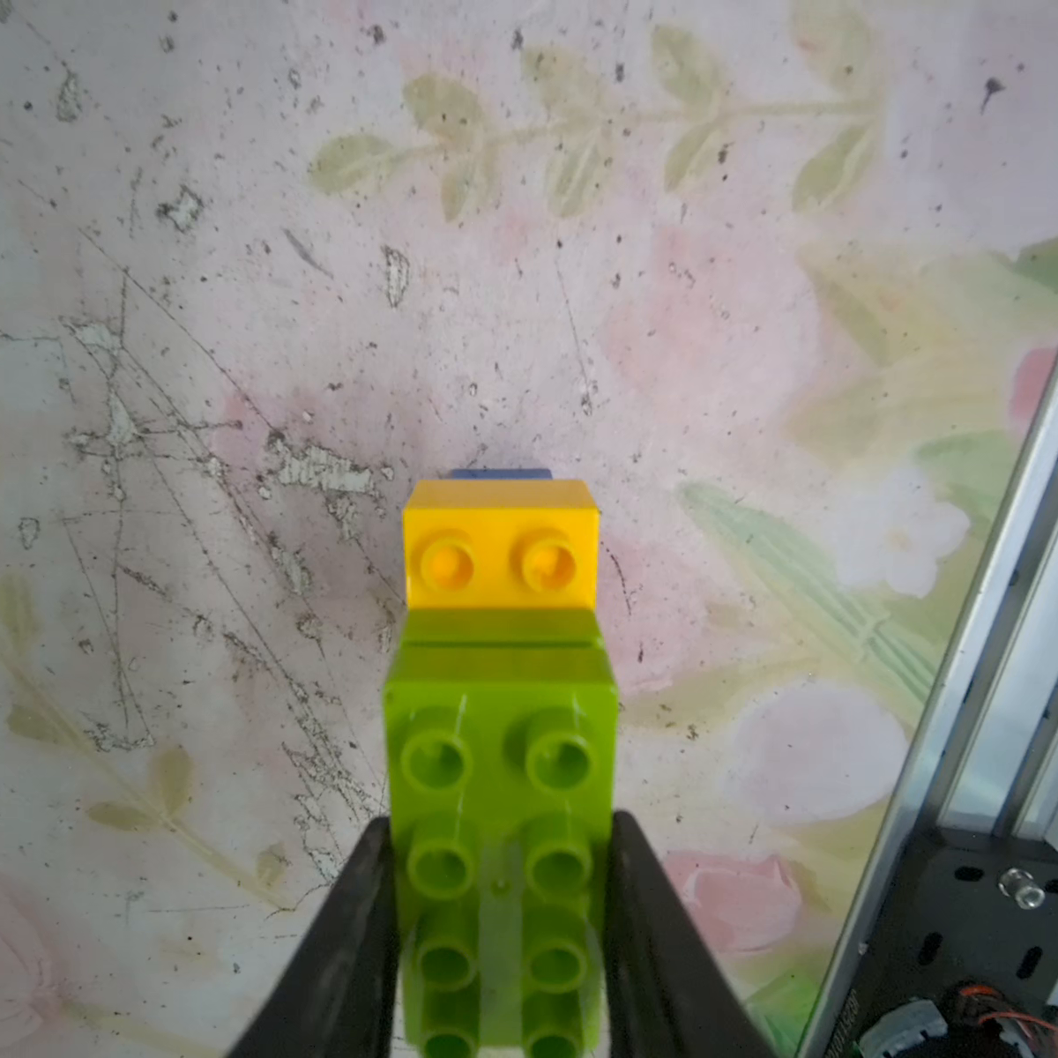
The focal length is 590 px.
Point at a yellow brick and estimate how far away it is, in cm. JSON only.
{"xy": [503, 541], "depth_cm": 9.3}
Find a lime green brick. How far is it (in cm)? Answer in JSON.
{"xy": [497, 718], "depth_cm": 7.9}
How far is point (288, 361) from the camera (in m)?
0.18
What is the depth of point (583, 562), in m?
0.09
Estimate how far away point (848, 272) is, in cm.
17.6
